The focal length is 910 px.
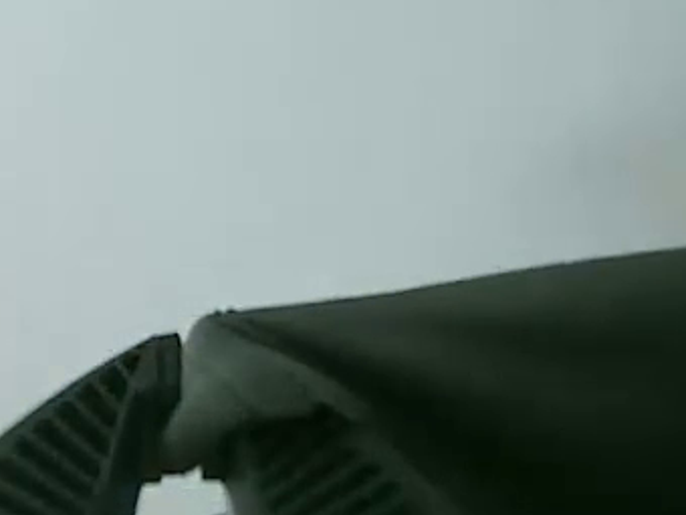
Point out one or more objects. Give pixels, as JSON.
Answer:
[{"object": "dark shirt", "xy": [565, 366]}]

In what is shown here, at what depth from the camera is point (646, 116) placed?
0.497 metres

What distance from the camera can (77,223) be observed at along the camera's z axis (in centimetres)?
55.9

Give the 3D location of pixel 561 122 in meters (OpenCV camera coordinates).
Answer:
(0.116, -0.073, 0.502)

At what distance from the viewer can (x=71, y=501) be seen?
0.096 m

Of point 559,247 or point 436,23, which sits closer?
point 436,23

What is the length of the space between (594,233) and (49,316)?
1.153 ft

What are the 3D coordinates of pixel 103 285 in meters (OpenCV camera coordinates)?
(-0.157, 0.019, 0.587)

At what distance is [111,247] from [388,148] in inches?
7.40

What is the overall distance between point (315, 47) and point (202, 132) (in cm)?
8.4

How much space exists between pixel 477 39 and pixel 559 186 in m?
0.101

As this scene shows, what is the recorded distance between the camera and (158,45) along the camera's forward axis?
1.602 ft

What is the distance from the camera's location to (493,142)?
511mm

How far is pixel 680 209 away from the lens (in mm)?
530

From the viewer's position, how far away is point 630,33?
472 mm

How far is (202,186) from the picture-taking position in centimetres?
53.8
